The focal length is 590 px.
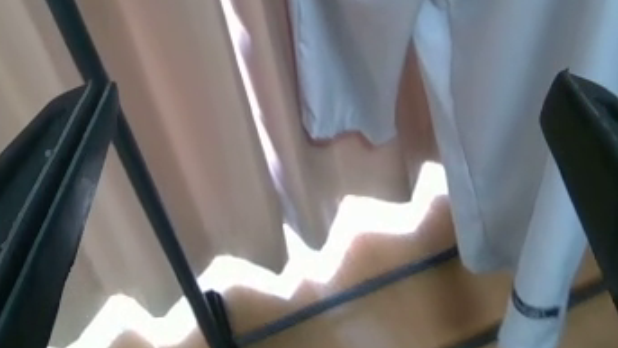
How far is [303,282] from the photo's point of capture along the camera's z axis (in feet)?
3.400

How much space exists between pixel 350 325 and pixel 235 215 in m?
0.266

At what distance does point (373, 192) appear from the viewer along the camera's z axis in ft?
3.256

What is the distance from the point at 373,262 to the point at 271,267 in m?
0.181

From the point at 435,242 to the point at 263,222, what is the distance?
0.317 m

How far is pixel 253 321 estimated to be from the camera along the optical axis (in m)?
1.004

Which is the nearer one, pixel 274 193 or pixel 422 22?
pixel 422 22

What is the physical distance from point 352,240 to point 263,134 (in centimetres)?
31.8

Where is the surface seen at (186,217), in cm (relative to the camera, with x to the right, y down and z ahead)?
(-18.8, 6.4, 89.8)

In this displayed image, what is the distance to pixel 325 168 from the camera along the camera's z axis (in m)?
0.925

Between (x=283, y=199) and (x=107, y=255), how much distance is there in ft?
0.914

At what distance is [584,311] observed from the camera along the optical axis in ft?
3.076

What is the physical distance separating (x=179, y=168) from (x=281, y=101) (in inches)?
6.93

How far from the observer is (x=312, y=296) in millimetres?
1019

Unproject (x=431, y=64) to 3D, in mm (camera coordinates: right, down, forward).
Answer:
(133, -122, 640)

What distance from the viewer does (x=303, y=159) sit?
878 millimetres

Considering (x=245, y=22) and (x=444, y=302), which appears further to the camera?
(x=444, y=302)

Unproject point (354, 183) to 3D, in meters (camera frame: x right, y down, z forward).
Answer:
(0.072, 0.012, 0.971)

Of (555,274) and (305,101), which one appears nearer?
(555,274)

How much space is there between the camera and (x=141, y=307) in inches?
38.59

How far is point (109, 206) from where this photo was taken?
0.812 m
